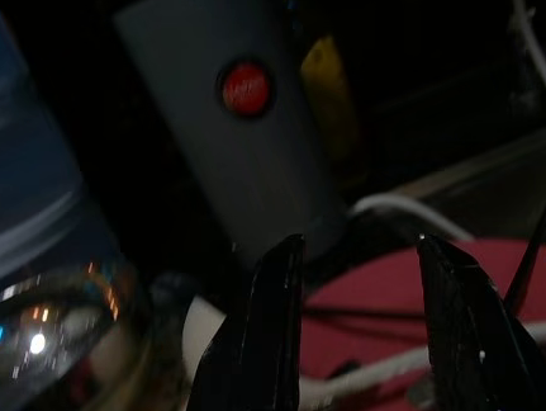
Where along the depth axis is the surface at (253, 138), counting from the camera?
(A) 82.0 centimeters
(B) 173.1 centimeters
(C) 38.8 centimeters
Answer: C
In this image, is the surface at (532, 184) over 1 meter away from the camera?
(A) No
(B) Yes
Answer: A
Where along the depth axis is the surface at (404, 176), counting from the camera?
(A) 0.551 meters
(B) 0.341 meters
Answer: A
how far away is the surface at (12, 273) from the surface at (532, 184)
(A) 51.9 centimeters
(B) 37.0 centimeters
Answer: A
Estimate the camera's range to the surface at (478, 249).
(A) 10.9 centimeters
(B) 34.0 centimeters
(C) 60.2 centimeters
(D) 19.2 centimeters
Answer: B
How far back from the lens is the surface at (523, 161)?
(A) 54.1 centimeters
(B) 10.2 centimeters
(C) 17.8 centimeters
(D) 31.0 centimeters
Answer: A
